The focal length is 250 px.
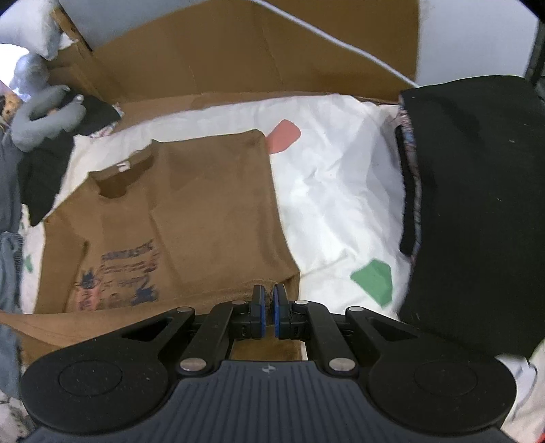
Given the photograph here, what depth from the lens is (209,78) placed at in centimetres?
46.6

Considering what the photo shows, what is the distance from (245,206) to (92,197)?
357 mm

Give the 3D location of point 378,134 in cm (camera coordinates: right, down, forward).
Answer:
(14.9, -13.6, 31.7)

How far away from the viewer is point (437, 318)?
190mm

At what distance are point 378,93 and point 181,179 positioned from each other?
35.5 cm

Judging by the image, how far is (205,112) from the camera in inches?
17.71

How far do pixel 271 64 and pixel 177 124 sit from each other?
8.61 inches

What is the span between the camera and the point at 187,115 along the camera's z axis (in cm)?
46.2

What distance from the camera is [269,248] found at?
11.47 inches

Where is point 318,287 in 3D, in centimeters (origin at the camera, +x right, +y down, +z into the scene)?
(5.0, 6.0, 26.4)

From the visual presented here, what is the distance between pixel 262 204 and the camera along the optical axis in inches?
12.36

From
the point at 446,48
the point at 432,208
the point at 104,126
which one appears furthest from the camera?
the point at 104,126

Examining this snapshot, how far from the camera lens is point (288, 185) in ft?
1.080

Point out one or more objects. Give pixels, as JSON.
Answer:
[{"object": "grey plush toy", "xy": [41, 112]}]

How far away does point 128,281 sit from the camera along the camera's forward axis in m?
0.324

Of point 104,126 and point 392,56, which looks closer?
point 392,56

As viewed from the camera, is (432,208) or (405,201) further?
(405,201)

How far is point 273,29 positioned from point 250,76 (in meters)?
0.128
